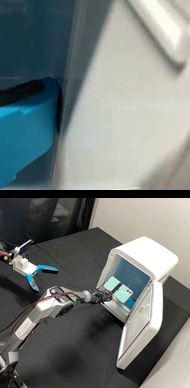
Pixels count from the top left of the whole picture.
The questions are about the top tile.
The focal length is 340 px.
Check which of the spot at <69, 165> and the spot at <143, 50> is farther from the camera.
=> The spot at <69, 165>.
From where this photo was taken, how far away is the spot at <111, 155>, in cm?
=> ~10.4 cm.
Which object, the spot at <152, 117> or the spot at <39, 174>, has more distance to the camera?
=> The spot at <39, 174>.
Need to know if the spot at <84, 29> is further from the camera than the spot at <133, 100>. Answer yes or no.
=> Yes.
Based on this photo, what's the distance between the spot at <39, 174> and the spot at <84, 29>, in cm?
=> ~11.9 cm.
